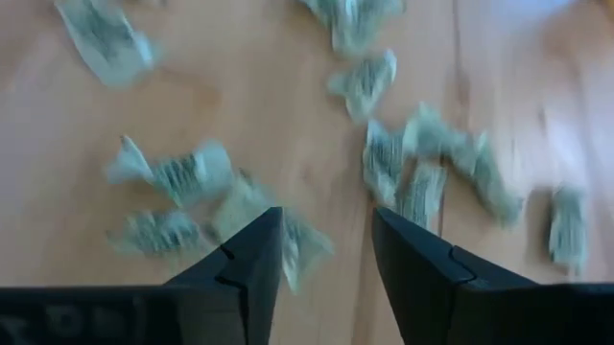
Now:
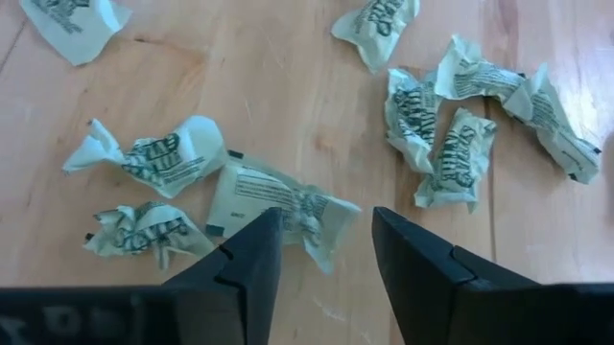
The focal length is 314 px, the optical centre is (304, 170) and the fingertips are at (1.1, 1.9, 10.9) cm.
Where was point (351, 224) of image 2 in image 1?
[321, 255]
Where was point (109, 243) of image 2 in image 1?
[133, 245]
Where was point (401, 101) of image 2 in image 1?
[376, 147]
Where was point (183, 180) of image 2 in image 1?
[197, 195]
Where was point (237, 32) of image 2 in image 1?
[250, 74]
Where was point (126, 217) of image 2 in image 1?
[150, 223]
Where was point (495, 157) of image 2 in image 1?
[445, 201]
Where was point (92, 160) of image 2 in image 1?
[126, 170]
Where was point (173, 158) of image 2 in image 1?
[187, 175]
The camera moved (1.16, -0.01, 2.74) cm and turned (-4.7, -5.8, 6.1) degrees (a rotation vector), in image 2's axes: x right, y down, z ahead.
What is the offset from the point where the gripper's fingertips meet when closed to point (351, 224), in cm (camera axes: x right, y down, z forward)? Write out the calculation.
Match in image 1: (321, 255)
Lens distortion: small
Without the rotation = (321, 255) rotated by (4.7, 5.8, -6.1) degrees = (360, 225)
Disparity in x = 360 - 351 = 9 px, too small to triangulate
Depth by eye ≈ 12.4 cm
Right of the camera = (x - centre x) × depth / focal length = (351 - 304) × 12.4 / 314 = 1.9 cm
Down from the camera = (y - centre y) × depth / focal length = (224 - 170) × 12.4 / 314 = 2.1 cm
From the fingertips = (right, down, depth) - fingertips = (1.9, 2.1, 12.4) - (1.1, 1.9, 10.9) = (0.8, 0.2, 1.5) cm
Between the fingers? maybe
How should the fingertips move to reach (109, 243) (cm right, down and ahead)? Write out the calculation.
Match in image 1: (133, 245)
Lens distortion: small
Without the rotation = (133, 245) rotated by (4.7, 5.8, -6.1) degrees = (182, 230)
Disparity in x = 182 - 109 = 73 px
Pixels from centre = 182 - 304 = -122 px
Depth = (focal length × move right - pixels from centre × move ahead) / disparity = (314 × 1.16 - (-122) × 2.74) / 73 = (364.24 - (-334.28)) / 73 = 698.52 / 73 = 9.6 cm
Right of the camera = (x - centre x) × depth / focal length = (109 - 304) × 9.6 / 314 = -6.0 cm
Down from the camera = (y - centre y) × depth / focal length = (243 - 170) × 9.6 / 314 = 2.2 cm
From the fingertips = (right, down, depth) - fingertips = (-6.0, 2.2, 9.6) - (1.1, 1.9, 10.9) = (-7.1, 0.3, -1.3) cm
Between the fingers? no
